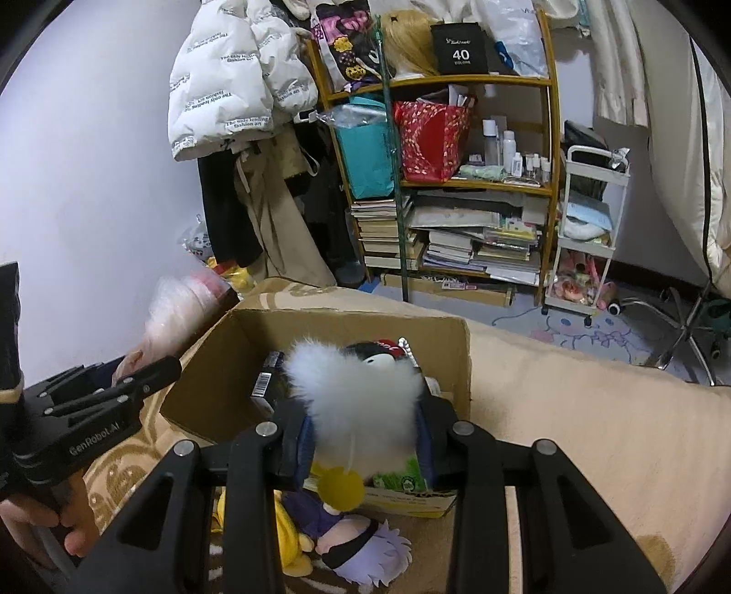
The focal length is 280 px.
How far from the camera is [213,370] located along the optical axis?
258mm

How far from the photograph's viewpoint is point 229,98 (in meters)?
0.51

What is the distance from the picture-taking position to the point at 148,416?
1.087ft

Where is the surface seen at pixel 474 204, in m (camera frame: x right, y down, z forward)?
(0.360, -0.327, 0.841)

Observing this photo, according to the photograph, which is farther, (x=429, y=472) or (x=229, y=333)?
(x=229, y=333)

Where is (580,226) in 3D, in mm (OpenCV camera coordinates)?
(620, -221, 611)

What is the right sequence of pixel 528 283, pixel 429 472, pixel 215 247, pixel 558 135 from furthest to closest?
1. pixel 215 247
2. pixel 528 283
3. pixel 558 135
4. pixel 429 472

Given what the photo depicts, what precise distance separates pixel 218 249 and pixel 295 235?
0.30 meters

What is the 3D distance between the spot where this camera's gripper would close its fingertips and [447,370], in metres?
0.15

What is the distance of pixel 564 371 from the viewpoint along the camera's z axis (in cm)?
27.1

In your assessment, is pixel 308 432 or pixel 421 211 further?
pixel 421 211

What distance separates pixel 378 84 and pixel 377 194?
36.4 cm

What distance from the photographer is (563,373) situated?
0.882 feet

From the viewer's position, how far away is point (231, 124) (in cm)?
54.1

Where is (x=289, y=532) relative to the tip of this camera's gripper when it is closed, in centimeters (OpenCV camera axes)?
(-6.1, 14.5, 3.4)

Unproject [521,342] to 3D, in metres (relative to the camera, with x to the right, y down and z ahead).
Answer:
(0.206, 0.051, 0.329)

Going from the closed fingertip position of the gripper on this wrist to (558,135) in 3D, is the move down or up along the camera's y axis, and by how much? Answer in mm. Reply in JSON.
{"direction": "up", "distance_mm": 472}

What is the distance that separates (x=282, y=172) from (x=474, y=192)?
0.65 meters

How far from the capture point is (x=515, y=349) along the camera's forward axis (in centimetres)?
31.5

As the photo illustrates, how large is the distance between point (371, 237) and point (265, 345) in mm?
753

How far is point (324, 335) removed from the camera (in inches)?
10.71

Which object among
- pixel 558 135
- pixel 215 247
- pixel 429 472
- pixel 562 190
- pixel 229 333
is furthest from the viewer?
pixel 215 247

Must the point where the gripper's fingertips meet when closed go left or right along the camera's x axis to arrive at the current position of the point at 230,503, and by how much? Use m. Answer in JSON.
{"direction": "left", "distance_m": 0.031}

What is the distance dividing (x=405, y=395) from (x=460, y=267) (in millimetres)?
920

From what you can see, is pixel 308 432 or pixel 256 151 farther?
pixel 256 151

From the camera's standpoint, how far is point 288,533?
0.531 ft

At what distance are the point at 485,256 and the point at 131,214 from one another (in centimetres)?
132.4
